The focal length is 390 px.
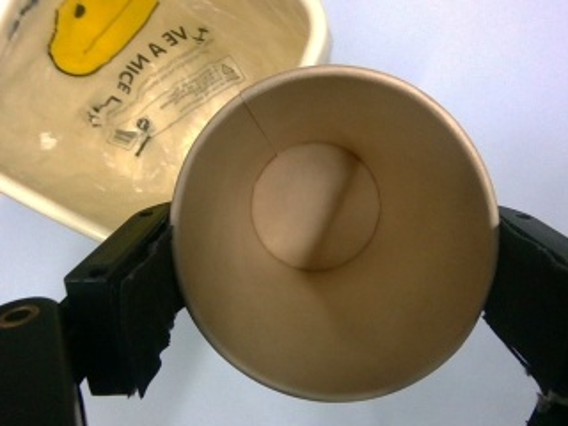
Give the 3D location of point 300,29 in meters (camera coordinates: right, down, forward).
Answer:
(0.009, -0.099, 0.207)

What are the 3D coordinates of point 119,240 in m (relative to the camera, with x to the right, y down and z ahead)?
(-0.033, 0.006, 0.079)

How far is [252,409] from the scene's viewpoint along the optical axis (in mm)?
333

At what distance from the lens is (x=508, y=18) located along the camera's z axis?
0.31 metres

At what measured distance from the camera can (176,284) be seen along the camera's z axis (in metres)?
0.09

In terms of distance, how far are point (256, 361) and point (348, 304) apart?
0.165ft

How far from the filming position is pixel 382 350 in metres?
0.10

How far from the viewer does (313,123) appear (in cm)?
12.2

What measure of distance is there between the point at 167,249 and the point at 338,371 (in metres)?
0.05

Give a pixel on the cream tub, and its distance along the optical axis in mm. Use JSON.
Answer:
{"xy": [139, 107], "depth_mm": 320}

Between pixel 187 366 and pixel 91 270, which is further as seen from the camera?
pixel 187 366

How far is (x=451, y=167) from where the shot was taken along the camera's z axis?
0.09 m

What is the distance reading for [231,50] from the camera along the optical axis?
0.31m

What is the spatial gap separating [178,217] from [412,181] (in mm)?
71

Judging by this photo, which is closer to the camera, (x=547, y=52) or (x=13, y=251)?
(x=547, y=52)

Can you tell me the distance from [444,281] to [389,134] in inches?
1.65

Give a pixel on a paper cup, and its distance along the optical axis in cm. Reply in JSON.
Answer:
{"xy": [334, 231], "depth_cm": 16.3}

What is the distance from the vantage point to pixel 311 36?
0.18 meters

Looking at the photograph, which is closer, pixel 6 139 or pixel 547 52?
pixel 6 139
